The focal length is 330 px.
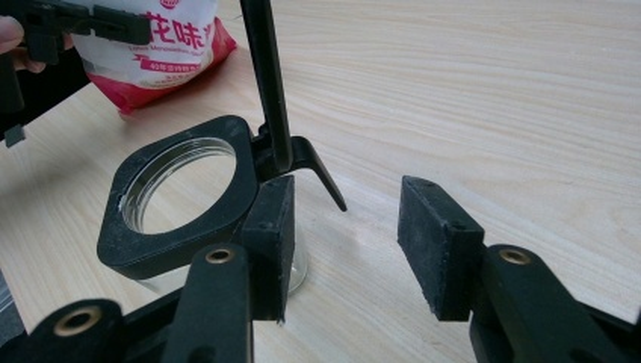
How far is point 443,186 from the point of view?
209mm

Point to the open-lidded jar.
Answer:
(177, 200)

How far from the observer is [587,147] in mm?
201

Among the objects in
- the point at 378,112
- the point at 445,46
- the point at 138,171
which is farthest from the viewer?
the point at 445,46

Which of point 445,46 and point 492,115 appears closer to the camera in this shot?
point 492,115

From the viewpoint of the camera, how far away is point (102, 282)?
0.755ft

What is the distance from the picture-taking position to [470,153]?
22.0cm

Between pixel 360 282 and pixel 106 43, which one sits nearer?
pixel 360 282

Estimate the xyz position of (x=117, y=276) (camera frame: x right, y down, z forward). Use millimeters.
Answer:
(-143, 67, 230)

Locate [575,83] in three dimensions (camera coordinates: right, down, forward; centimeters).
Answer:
(18.5, -7.0, 23.6)

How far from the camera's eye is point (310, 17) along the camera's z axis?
410mm

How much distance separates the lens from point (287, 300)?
0.187 m

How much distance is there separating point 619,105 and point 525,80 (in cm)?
5.9

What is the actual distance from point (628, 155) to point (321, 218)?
186mm

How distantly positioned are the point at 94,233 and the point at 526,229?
307mm

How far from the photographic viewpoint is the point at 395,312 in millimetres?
169

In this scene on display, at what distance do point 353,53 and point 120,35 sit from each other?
207mm

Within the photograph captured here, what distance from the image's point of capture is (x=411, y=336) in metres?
0.160
